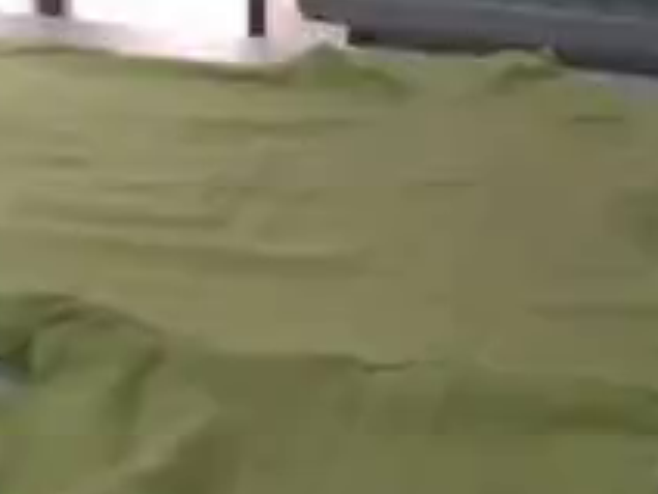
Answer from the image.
The z-distance from the camera to pixel (x=544, y=7) is 121 centimetres.
The z-distance from the camera to pixel (x=507, y=480) is 26 centimetres.
The z-distance from the camera to pixel (x=128, y=187) is 45 centimetres.
The z-distance from the camera to pixel (x=243, y=302) is 35 centimetres.
The z-distance from the camera to pixel (x=650, y=175) is 48 centimetres.
The z-distance from the camera to pixel (x=367, y=274) is 37 centimetres.
Pixel (x=243, y=302) and pixel (x=231, y=51) sit about 38 centimetres from each other.
